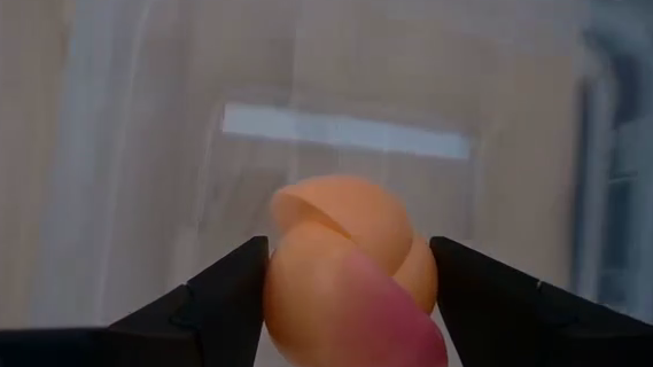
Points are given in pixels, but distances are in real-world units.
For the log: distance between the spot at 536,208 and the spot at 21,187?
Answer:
Around 239 millimeters, point to point.
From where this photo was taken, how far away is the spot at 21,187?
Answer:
I'd estimate 143 millimeters.
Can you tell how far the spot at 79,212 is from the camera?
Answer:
Roughly 148 millimeters from the viewpoint.
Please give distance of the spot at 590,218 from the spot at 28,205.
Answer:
roughly 271 millimeters
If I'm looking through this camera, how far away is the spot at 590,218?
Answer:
The camera is 205 millimeters from the spot at 590,218.
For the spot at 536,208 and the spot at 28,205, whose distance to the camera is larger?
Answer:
The spot at 536,208 is further.
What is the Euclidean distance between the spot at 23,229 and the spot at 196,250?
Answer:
roughly 67 millimeters
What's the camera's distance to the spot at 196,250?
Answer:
158 millimeters from the camera.
